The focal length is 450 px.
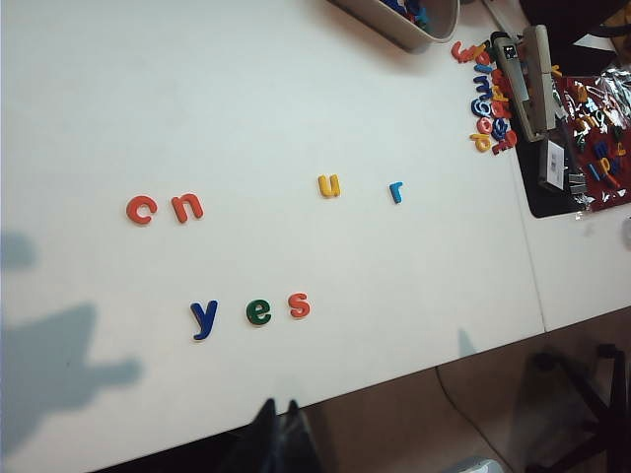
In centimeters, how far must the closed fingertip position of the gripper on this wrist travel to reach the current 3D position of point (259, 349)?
33.5

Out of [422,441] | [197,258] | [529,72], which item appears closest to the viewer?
[197,258]

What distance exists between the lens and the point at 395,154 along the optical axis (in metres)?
0.544

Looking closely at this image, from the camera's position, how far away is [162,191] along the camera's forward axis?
1.314 feet

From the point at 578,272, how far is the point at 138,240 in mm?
622

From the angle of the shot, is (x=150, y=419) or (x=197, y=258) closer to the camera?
(x=150, y=419)

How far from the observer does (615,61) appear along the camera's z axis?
2.760 ft

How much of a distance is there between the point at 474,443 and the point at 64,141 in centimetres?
155.5

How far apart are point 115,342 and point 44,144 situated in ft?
0.556

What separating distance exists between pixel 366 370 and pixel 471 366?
1.227m

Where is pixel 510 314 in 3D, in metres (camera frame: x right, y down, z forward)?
(0.246, 0.102, 0.594)

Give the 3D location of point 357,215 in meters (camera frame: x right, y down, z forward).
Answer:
(0.038, -0.025, 0.501)

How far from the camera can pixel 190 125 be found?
424mm

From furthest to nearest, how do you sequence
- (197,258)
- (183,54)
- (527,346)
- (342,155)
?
(527,346)
(342,155)
(183,54)
(197,258)

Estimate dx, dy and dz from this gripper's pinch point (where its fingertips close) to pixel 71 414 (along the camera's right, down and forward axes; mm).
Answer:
(-182, 96, 245)

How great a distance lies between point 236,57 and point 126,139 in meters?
0.145

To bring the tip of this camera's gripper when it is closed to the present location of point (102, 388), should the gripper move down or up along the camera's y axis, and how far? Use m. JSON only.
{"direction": "down", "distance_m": 0.080}

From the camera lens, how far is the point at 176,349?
0.384 metres

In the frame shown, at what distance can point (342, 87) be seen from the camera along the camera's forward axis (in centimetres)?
52.2

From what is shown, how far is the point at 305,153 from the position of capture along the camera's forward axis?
481 millimetres

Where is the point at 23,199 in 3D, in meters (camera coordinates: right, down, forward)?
(-0.233, -0.030, 0.348)

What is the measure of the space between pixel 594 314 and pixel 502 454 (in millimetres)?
1107

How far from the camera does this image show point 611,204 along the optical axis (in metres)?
0.748

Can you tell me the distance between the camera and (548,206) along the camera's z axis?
2.201ft

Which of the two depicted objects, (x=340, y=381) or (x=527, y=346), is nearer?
(x=340, y=381)

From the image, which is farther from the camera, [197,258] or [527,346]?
[527,346]

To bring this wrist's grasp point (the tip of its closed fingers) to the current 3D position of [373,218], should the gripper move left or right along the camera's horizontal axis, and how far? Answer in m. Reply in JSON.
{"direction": "right", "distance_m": 0.066}
